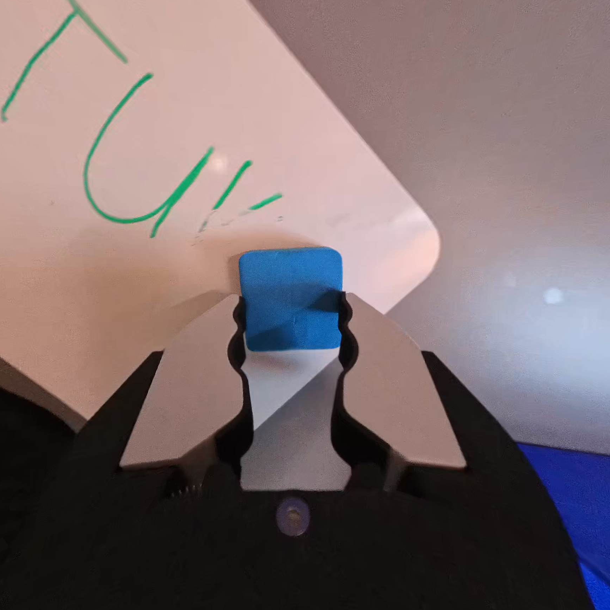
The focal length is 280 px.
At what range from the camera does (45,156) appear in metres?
0.14

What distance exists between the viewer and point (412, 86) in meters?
0.14

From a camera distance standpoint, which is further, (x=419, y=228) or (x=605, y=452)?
(x=605, y=452)

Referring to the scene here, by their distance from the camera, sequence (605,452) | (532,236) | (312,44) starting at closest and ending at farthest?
(312,44), (532,236), (605,452)

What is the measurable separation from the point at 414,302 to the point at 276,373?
9.0cm

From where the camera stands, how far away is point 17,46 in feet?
0.42

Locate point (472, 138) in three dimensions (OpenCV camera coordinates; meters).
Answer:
(0.080, -0.079, 0.144)

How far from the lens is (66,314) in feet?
0.52

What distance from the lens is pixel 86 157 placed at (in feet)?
0.46

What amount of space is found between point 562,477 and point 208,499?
19.5 cm

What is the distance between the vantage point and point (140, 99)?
13.5 centimetres

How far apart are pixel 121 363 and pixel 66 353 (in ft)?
0.11

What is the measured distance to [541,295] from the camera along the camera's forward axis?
0.16 metres

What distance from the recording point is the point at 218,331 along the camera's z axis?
99mm

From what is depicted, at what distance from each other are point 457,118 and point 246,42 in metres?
0.10

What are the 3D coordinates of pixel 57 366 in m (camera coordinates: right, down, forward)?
(-0.153, 0.039, 0.168)

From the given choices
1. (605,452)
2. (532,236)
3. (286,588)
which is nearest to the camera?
(286,588)

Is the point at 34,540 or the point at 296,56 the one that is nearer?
the point at 34,540

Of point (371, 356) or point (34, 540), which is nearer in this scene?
point (34, 540)

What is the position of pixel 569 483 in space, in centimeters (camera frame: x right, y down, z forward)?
(13.7, 9.4, 15.1)

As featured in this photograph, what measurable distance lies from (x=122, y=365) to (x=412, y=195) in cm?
19.1

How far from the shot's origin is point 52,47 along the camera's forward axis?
13.0cm

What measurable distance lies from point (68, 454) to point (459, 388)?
9.8 cm
